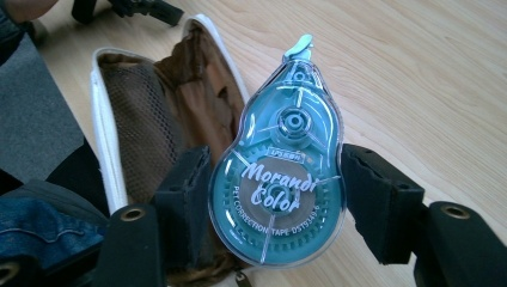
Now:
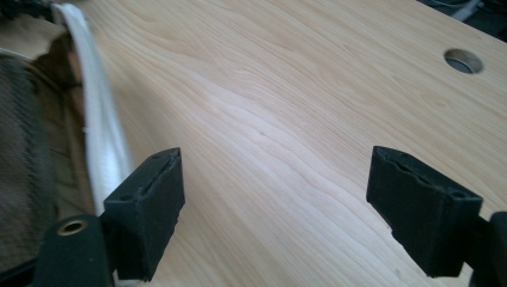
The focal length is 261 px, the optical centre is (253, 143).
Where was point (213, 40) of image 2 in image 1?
[304, 32]
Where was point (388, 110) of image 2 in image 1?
[496, 113]
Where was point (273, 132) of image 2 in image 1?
[373, 133]
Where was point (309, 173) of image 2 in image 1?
[412, 178]
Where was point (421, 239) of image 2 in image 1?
on the gripper
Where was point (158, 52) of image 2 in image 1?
[252, 45]
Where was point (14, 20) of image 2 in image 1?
[123, 17]
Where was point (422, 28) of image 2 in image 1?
out of view
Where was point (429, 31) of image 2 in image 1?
out of view
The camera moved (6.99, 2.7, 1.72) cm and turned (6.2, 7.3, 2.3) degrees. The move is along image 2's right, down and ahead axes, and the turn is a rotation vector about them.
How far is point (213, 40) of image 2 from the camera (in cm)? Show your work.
Same point in image 1: (304, 32)
Lens distortion: small
With the camera's turn undone = (304, 32) rotated by (-6.2, -7.3, -2.3) degrees = (265, 64)
Disparity in x = 265 - 213 = 52 px
Pixels from centre = 265 - 253 = 12 px
Depth = (focal length · move right - pixels from centre · move ahead) / disparity = (261 · 6.99 - 12 · 1.72) / 52 = (1824.39 - 20.64) / 52 = 1803.75 / 52 = 34.7 cm
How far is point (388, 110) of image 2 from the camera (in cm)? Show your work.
Same point in image 1: (496, 113)
Lens distortion: small
With the camera's turn undone = (496, 113) rotated by (-6.2, -7.3, -2.3) degrees = (438, 135)
Disparity in x = 438 - 388 = 50 px
Pixels from centre = 438 - 253 = 185 px
Depth = (focal length · move right - pixels from centre · move ahead) / disparity = (261 · 6.99 - 185 · 1.72) / 50 = (1824.39 - 318.2) / 50 = 1506.19 / 50 = 30.1 cm
